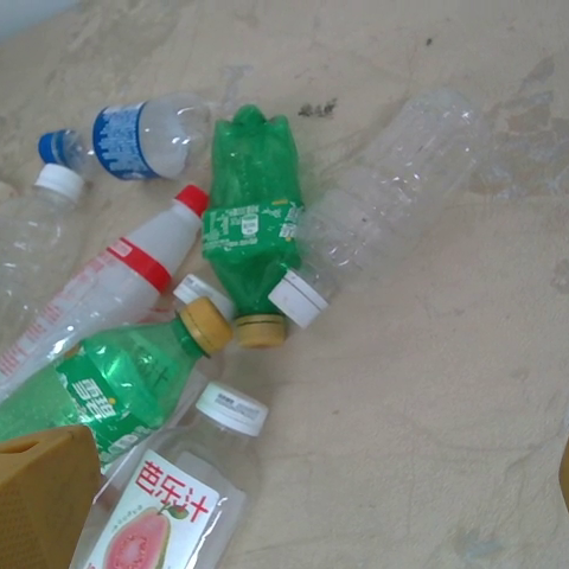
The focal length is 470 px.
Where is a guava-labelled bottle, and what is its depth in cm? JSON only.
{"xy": [179, 510], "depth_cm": 24.1}
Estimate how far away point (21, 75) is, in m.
0.48
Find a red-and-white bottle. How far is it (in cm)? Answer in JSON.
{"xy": [119, 287], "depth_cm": 30.3}
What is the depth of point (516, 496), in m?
0.25
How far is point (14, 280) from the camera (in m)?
0.33
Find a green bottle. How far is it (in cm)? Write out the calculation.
Position in the image: (250, 218)
Edges: (246, 346), (257, 107)
Size in the image = sqrt((257 - 246)^2 + (346 - 107)^2) = 239 px
Actual size: about 15.7 cm
Depth = focal length * actual size / size in the image = 470 * 15.7 / 239 = 30.9 cm
